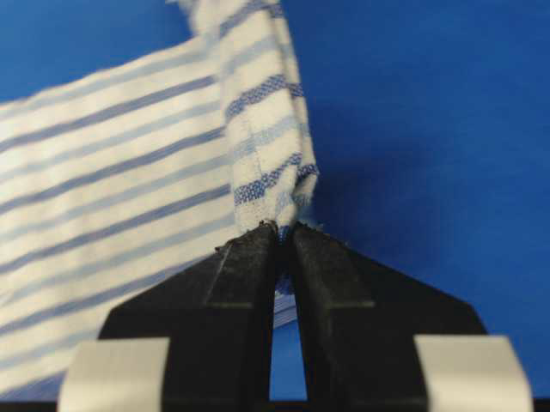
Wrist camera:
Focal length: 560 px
I'd like the distance from the camera to point column 422, row 378. No need to be exact.
7 centimetres
Can you tell if point column 25, row 350 is more than 9.9 centimetres away from the camera? (yes/no)
yes
Need depth of point column 485, row 81 from the camera. No need to be exact.
26 centimetres
By how much does the camera's distance to point column 466, row 44 exceed its distance to point column 44, row 323? No need to be exact.
4 centimetres
